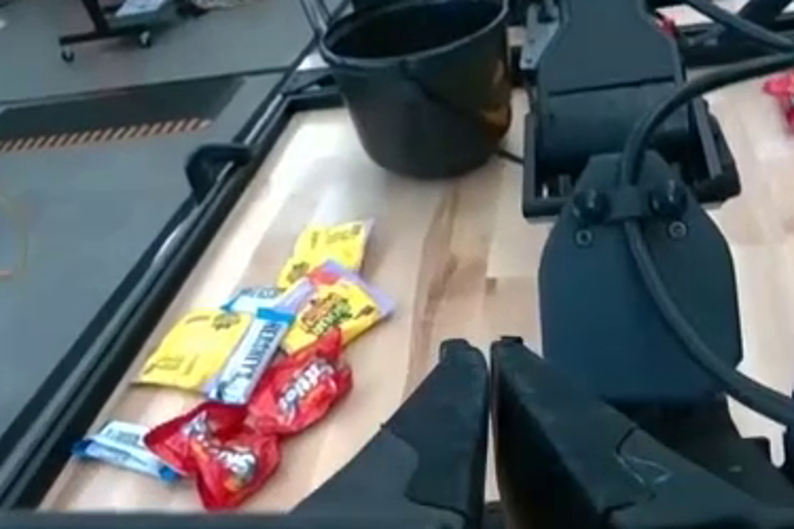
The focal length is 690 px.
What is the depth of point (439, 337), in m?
0.49
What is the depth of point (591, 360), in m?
0.20
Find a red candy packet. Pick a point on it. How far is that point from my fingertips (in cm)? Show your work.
Where the fingertips would meet: at (488, 369), depth ~ 11.0 cm
Red candy packet: at (308, 379), depth ~ 45.8 cm
Ahead = object depth - fingertip depth = 45.8 - 11.0 = 34.8 cm
Right of the fingertips ~ -8.8 cm
Down from the fingertips ~ 6.8 cm
Straight-line distance = sqrt(ahead**2 + right**2 + down**2) = sqrt(34.8**2 + (-8.8)**2 + 6.8**2) = 36.5 cm
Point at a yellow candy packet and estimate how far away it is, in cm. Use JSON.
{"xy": [346, 305], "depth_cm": 51.9}
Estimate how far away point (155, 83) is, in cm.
348.3
